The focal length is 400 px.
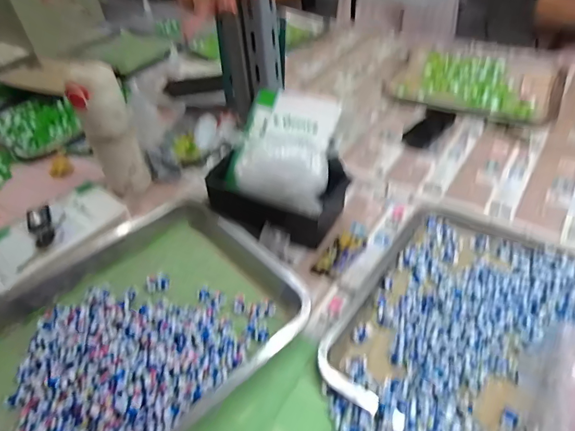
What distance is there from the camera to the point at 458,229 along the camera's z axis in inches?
22.01

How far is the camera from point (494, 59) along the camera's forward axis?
922mm

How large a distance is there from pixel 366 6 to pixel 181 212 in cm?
102.9

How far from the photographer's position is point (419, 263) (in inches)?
20.57

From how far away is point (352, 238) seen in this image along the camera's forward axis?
1.842 feet

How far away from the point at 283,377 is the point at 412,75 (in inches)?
29.06

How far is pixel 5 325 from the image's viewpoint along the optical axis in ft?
1.469

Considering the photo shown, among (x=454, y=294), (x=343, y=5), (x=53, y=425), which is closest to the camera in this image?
(x=53, y=425)

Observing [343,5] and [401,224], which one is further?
[343,5]

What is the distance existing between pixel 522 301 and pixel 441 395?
163 mm

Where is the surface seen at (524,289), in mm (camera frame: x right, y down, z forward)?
(269, 85, 480)

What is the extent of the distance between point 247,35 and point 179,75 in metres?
0.402

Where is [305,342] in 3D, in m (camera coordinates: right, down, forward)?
(0.018, 0.143, 0.448)

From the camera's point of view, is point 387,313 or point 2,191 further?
point 2,191

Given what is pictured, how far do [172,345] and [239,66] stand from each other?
438 mm

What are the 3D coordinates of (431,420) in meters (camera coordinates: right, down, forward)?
(0.124, 0.180, 0.360)

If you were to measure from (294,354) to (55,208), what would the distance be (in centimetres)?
45.9

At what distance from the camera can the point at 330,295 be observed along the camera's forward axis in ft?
1.650

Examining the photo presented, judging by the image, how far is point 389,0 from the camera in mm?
1229

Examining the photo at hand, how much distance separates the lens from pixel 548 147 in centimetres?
70.5

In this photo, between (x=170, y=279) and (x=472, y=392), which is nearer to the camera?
(x=472, y=392)

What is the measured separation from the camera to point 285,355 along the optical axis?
1.427ft

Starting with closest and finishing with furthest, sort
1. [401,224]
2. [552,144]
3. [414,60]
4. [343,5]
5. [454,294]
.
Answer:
[454,294] → [401,224] → [552,144] → [414,60] → [343,5]
